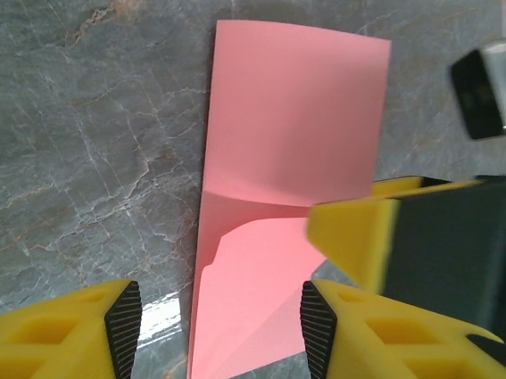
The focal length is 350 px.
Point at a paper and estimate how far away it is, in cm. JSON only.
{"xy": [298, 91], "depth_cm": 20.2}
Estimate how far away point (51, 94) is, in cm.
13.7
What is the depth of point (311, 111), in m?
0.203
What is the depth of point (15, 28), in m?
0.130
